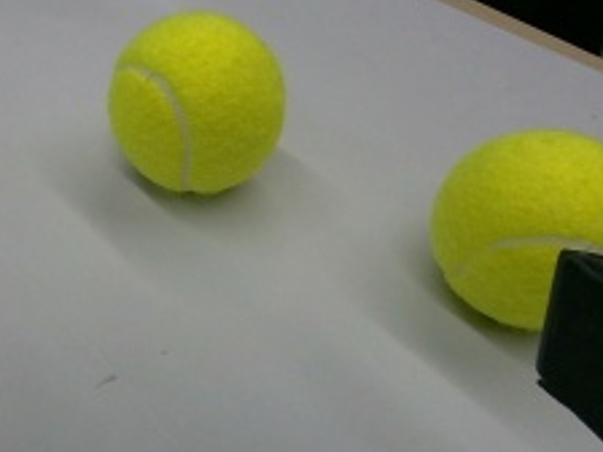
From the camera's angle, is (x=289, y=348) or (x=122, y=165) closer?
(x=289, y=348)

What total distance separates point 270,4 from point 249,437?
304 mm

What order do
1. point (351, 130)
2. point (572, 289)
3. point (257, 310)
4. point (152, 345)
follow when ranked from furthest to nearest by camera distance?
point (351, 130), point (257, 310), point (152, 345), point (572, 289)

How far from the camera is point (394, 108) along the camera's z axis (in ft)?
1.060

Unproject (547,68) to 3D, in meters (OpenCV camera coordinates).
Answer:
(0.156, -0.102, 0.407)

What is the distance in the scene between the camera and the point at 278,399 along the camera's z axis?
0.177 meters

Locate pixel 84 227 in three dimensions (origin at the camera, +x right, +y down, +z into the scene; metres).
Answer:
(-0.079, 0.000, 0.205)

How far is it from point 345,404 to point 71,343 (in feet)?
0.282

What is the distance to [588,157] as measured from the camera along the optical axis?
0.189 metres

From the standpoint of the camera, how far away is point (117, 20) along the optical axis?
1.068 ft

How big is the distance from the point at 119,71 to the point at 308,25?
0.202m

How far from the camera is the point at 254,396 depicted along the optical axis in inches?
6.89

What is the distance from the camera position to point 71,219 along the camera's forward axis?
20.7cm

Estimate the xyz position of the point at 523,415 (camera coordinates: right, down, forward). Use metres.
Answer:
(0.069, 0.060, 0.197)

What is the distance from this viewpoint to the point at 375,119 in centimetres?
31.1

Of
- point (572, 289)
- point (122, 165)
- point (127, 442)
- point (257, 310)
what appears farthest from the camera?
point (122, 165)

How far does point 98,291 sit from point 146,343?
0.083 feet

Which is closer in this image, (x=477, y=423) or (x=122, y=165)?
(x=477, y=423)

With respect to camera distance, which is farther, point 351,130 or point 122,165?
point 351,130

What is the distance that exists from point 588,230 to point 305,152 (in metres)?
0.128

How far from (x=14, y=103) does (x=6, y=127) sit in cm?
1.9

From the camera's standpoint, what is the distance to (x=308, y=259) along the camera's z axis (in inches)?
8.79

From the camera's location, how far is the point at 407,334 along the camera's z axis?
20.9 cm
